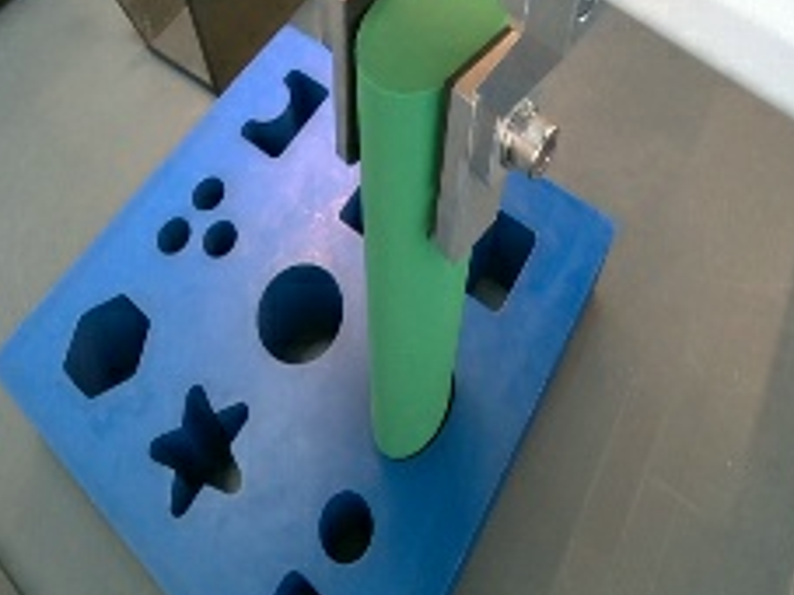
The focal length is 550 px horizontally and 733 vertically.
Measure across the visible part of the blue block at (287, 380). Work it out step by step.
Physical size: about 23.0 cm
Opposite edges: (83, 259), (492, 502)
Size in pixels = sqrt((492 - 83)^2 + (502 - 259)^2) = 476 px
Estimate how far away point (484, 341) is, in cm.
25.6
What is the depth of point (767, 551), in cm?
25.6
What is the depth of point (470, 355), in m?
0.254
